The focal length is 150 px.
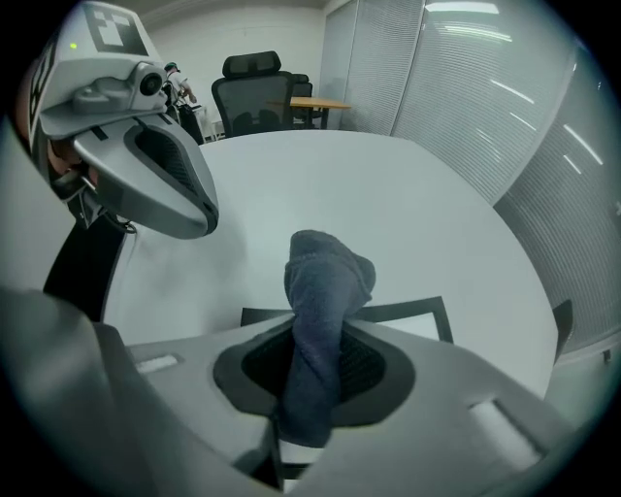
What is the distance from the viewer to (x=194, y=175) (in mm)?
81

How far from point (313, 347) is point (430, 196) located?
35.6 centimetres

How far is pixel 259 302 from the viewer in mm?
128

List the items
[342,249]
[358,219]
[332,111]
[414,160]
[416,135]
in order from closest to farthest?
[342,249]
[358,219]
[414,160]
[416,135]
[332,111]

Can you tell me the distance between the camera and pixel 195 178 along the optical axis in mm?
81

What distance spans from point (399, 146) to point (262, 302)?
648mm

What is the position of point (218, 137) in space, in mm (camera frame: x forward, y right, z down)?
(2240, -1879, -2147)

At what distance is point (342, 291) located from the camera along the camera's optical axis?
8.9 centimetres

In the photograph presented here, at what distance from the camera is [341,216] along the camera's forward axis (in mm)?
199

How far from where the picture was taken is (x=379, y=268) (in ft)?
0.519

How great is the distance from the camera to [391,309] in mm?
130

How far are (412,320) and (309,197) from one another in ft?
0.678

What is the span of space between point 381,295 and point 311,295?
0.301ft

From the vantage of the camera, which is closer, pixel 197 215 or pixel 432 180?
pixel 197 215

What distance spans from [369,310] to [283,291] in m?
0.084

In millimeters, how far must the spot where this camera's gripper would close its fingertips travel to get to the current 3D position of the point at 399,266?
126

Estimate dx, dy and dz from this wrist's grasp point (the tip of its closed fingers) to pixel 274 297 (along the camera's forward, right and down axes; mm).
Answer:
(26, -30, -4)

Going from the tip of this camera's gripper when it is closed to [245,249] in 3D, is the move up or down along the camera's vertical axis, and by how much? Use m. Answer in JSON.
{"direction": "up", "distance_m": 0.048}

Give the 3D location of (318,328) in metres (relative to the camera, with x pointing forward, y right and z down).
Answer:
(0.078, 0.003, 0.048)

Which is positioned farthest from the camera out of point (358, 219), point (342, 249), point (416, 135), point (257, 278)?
point (416, 135)

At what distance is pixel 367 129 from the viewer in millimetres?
1465

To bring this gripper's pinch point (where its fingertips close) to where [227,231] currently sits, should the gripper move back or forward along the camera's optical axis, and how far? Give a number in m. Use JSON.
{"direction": "forward", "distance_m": 0.065}

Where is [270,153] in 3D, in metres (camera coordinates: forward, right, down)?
(0.304, -0.101, -0.213)

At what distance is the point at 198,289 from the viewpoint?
128 mm

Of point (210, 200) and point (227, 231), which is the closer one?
point (210, 200)

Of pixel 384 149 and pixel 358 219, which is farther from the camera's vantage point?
pixel 384 149

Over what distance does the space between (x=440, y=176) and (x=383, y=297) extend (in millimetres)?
462
